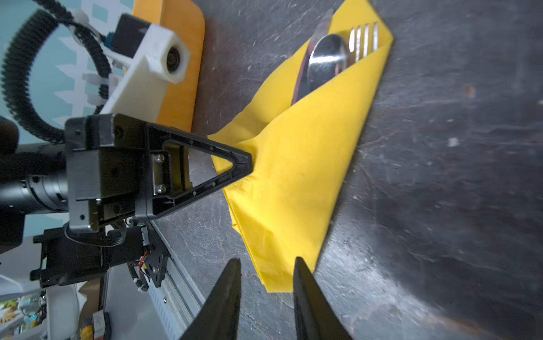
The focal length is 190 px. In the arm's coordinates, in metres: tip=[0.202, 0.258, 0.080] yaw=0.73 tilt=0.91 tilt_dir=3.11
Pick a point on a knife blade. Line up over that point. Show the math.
Knife blade: pixel (323, 27)
Where the gripper would land: (323, 242)
Gap right in the picture ≈ 0.007 m
Gap up in the picture ≈ 0.158 m
Picture right, in the arm's axes = (cos(yaw), sin(yaw)) = (cos(0.73), sin(0.73)) = (0.745, 0.667)
Picture up, in the arm's axes = (-sin(yaw), cos(yaw)) = (-0.667, 0.745)
Move = gap right × picture right + gap up × picture up = 0.007 × (0.745, 0.667) + 0.158 × (-0.667, 0.745) = (-0.100, 0.122) m
New position = tip + move = (0.202, 0.258) + (-0.100, 0.122) = (0.102, 0.380) m
Distance to move = √((-0.100)² + 0.122²) = 0.158 m
Lined up to begin with (within 0.02 m)? 0.158 ≥ 0.02, so no
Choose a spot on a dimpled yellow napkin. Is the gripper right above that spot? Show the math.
Dimpled yellow napkin: pixel (300, 139)
Where the gripper would land: (323, 242)
Gap right in the picture ≈ -0.003 m
Gap up in the picture ≈ 0.070 m
Picture right, in the arm's axes = (cos(yaw), sin(yaw)) = (cos(0.73), sin(0.73)) = (0.745, 0.667)
Picture up, in the arm's axes = (-sin(yaw), cos(yaw)) = (-0.667, 0.745)
Move = gap right × picture right + gap up × picture up = -0.003 × (0.745, 0.667) + 0.070 × (-0.667, 0.745) = (-0.049, 0.050) m
New position = tip + move = (0.202, 0.258) + (-0.049, 0.050) = (0.153, 0.308) m
Distance to move = √((-0.049)² + 0.050²) = 0.070 m
Lined up (within 0.02 m)? 0.070 ≥ 0.02, so no
